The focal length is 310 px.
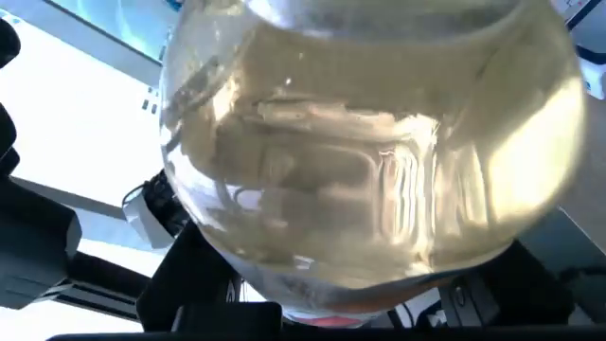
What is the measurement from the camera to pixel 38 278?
0.236 meters

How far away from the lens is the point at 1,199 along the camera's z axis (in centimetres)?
21.0

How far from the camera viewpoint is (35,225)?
22.2 cm
